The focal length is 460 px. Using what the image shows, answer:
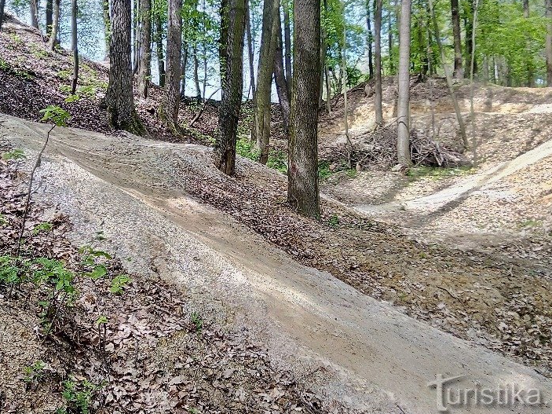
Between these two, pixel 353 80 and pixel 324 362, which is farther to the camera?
pixel 353 80

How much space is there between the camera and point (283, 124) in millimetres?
21173

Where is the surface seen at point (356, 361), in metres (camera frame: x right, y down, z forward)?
(0.80, 1.53, 4.72)

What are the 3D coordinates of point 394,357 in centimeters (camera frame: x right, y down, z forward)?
(127, 160, 510)

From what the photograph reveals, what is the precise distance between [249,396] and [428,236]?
24.5ft

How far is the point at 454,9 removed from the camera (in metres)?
20.2

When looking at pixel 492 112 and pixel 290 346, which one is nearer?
pixel 290 346

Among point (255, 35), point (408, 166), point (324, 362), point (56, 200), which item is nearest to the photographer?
point (324, 362)

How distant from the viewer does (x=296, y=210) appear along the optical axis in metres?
8.74

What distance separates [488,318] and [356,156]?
453 inches

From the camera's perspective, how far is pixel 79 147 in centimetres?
789

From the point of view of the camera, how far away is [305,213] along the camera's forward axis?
8.69 m

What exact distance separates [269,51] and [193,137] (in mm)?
3601

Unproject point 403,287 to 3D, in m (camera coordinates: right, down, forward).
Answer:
(1.97, 1.23, 7.27)

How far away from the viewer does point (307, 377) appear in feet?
14.0

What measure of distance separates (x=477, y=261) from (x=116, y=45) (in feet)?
28.3

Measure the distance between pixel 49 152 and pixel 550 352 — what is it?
7242mm

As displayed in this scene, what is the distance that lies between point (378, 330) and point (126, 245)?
314cm

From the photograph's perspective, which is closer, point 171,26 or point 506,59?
point 171,26

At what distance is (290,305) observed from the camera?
5325mm

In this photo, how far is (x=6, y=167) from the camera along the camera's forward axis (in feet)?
19.0

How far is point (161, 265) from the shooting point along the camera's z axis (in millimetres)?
5138

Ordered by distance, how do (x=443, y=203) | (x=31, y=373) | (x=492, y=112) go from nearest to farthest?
1. (x=31, y=373)
2. (x=443, y=203)
3. (x=492, y=112)
